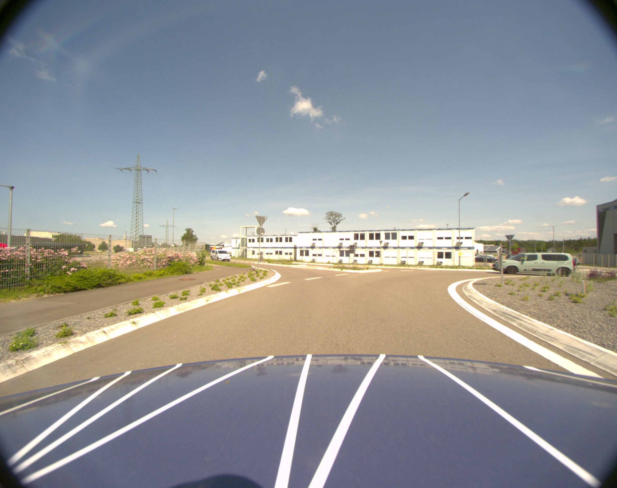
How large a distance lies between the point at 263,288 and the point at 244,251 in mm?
52806

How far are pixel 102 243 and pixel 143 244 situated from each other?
2040 mm

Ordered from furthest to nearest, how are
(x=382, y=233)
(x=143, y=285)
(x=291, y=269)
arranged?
(x=382, y=233)
(x=291, y=269)
(x=143, y=285)

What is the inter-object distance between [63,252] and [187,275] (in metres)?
5.90

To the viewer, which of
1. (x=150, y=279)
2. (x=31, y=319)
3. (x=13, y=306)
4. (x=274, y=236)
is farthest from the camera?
(x=274, y=236)

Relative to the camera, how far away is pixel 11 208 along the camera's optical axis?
1151cm

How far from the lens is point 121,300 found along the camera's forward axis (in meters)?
6.74

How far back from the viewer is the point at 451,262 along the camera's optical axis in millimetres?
31169

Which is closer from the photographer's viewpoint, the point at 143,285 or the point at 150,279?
the point at 143,285

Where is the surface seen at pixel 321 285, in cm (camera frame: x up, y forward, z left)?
(-182, 1009, -54)

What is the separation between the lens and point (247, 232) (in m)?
59.4

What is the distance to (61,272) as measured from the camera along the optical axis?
737 centimetres

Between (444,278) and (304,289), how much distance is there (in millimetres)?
9240

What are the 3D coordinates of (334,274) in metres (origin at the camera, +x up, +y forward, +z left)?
(-1.99, 15.22, -1.77)

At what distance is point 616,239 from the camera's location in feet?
164

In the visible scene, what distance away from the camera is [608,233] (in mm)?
50980

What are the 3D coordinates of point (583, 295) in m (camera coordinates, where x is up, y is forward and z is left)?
(-1.26, 5.55, -7.01)

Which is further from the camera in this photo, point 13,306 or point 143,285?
point 143,285

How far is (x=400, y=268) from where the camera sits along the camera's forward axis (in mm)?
22903

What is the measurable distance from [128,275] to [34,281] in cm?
341

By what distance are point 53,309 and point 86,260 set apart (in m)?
3.29

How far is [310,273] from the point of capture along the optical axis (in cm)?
1587

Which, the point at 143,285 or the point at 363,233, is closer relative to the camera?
the point at 143,285
